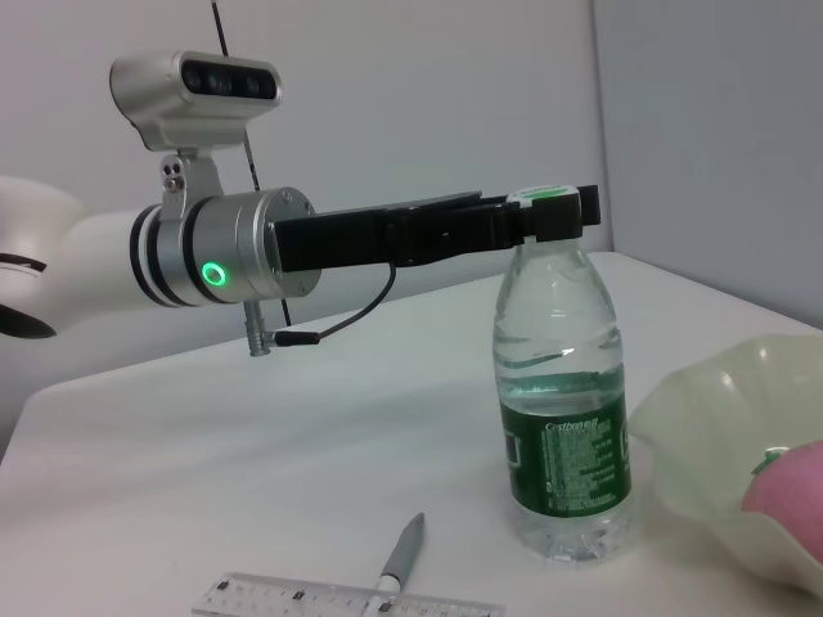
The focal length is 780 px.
Do you know how wide the bottle at (558, 350) is? Somewhere near 5.6 centimetres.
Estimate how far from the lens the bottle at (558, 350) is. About 34.5 centimetres from the camera.
Measure the bottle at (558, 350) for me, longest side. Around 15.6 centimetres long.
